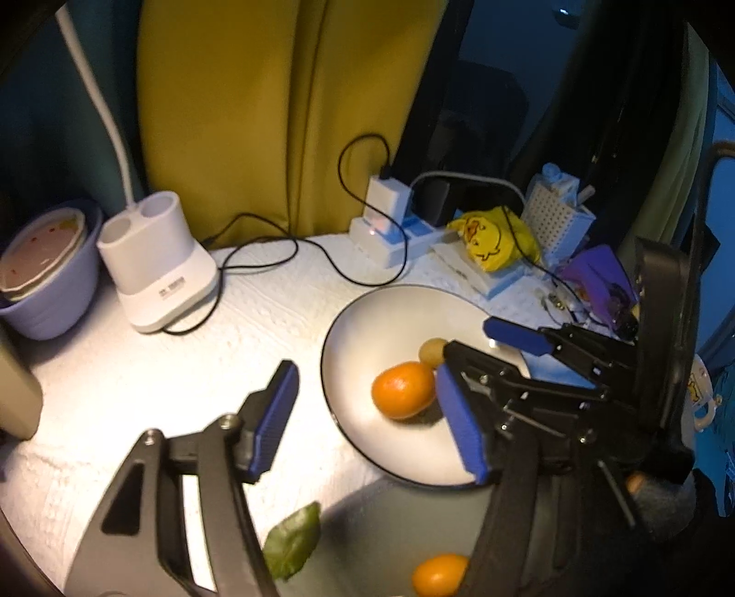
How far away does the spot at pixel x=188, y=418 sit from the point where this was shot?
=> 0.156 m
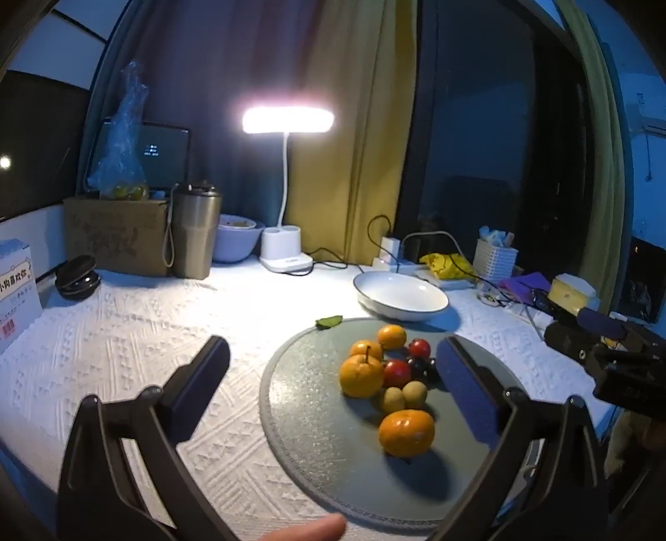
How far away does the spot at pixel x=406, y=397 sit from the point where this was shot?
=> 0.207 m
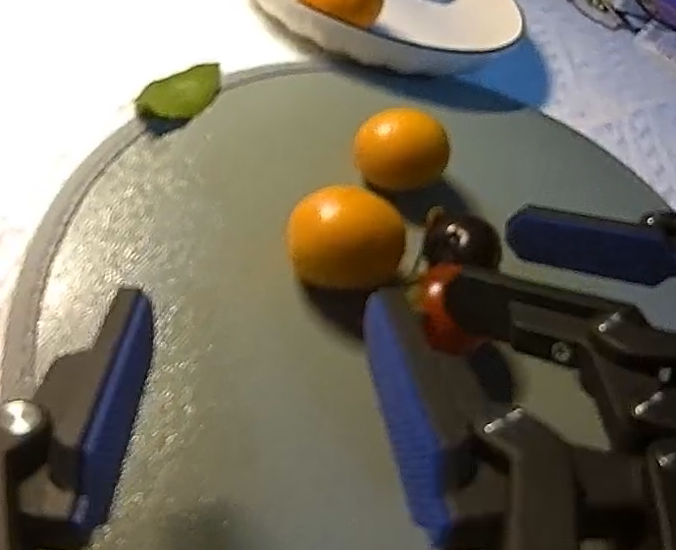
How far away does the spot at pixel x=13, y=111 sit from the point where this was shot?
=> 0.199 m
